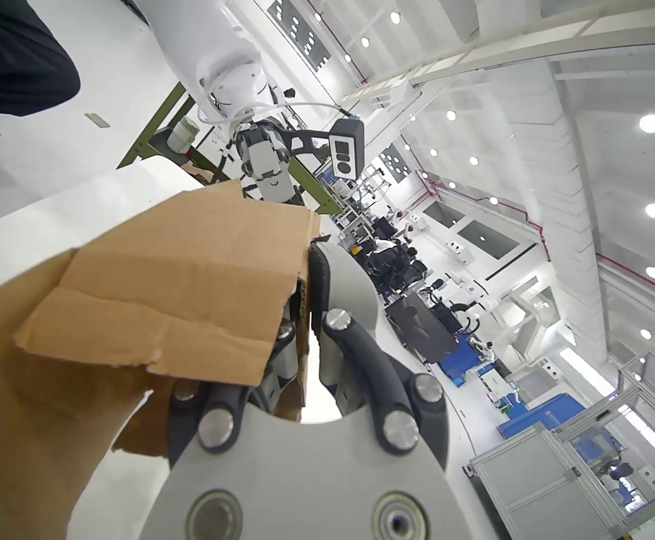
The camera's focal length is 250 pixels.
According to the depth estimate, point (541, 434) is 2.09 m from the camera.
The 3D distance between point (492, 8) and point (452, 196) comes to 4.90 m.
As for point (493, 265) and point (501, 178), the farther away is point (493, 265).
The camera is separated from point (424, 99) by 4.41 m.
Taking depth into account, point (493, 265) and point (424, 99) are 4.31 m apart.
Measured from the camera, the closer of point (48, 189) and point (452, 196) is point (48, 189).
